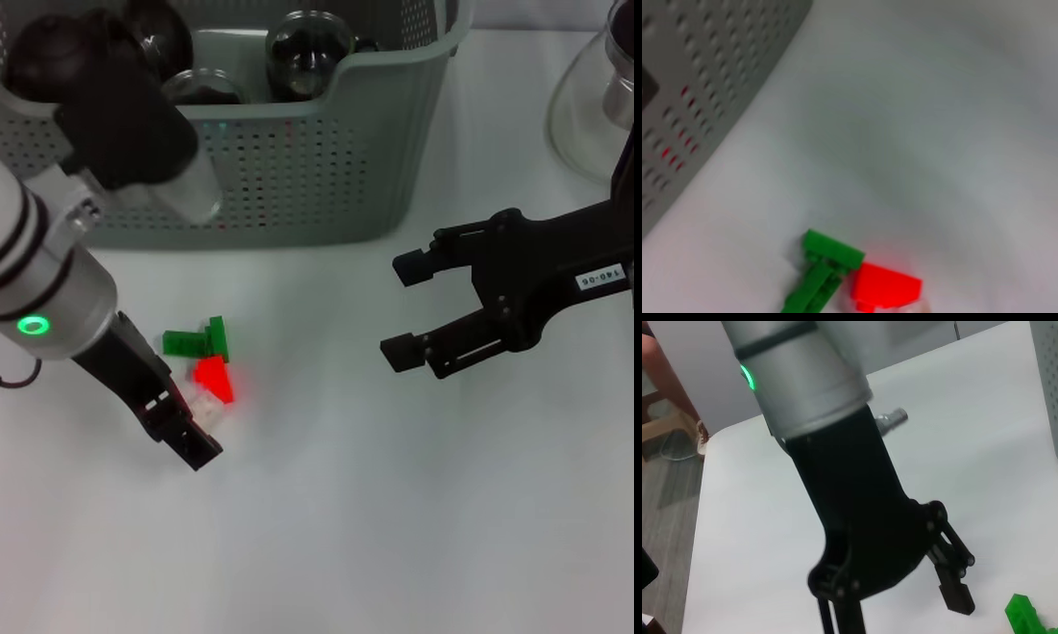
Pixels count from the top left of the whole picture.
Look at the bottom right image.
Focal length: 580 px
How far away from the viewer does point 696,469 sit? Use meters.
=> Roughly 2.160m from the viewpoint.
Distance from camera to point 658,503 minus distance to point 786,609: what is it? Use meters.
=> It's 1.606m farther away.
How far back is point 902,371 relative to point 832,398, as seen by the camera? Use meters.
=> by 0.423m
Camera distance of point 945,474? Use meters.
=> Roughly 0.517m.
